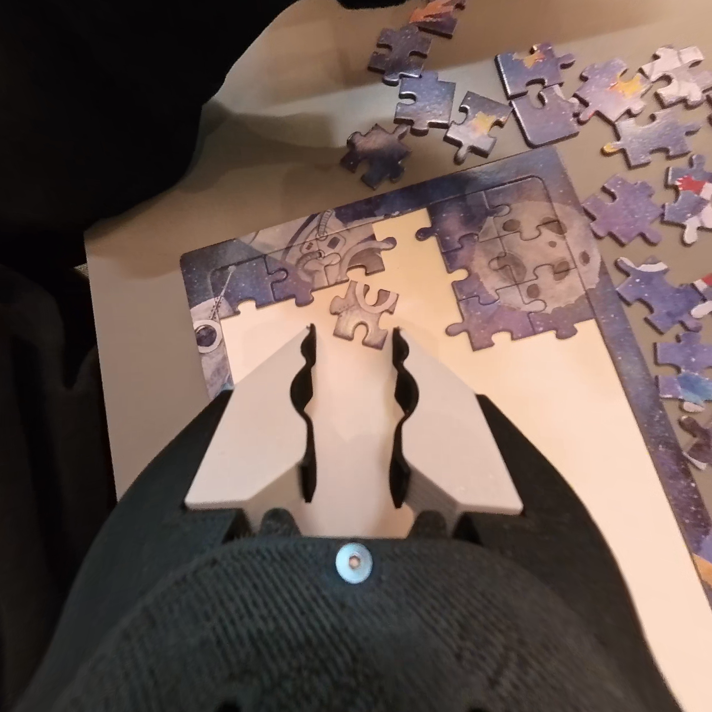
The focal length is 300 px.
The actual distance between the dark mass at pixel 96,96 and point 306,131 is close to 0.10 m.
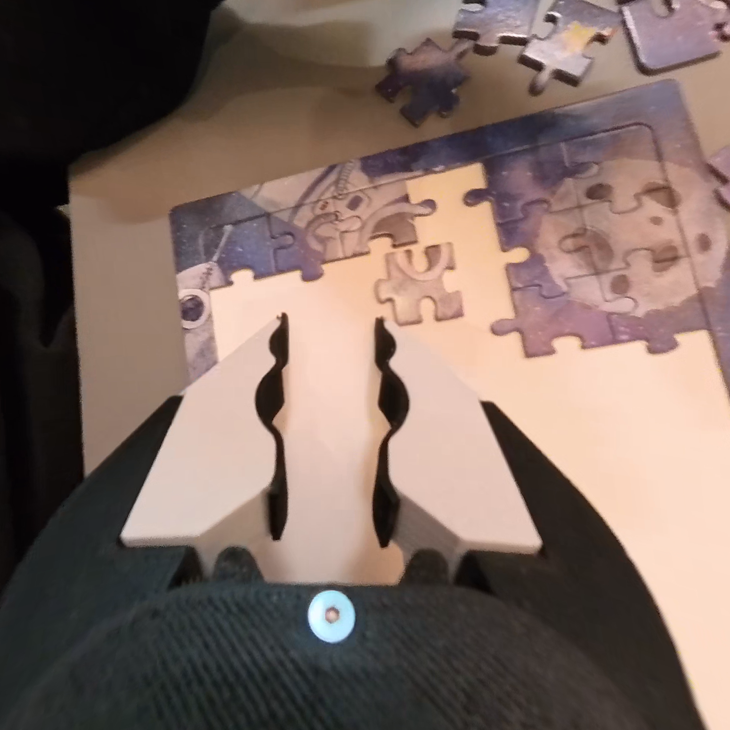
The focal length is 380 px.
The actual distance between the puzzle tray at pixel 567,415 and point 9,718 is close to 0.16 m.
